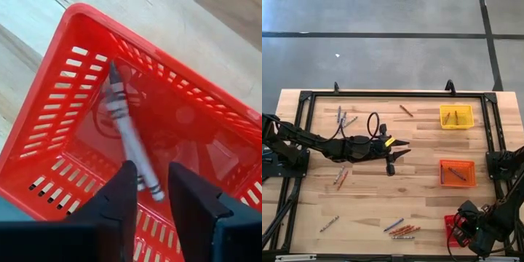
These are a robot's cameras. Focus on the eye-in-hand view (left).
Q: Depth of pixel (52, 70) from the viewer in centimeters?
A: about 11.5 cm
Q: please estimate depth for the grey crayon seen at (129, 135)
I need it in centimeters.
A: about 16.4 cm
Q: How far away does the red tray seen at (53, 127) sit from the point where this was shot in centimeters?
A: about 15.0 cm
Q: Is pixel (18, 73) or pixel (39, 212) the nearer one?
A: pixel (39, 212)
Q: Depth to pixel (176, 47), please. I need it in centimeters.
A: about 15.1 cm
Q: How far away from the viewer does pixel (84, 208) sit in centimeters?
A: about 6.4 cm
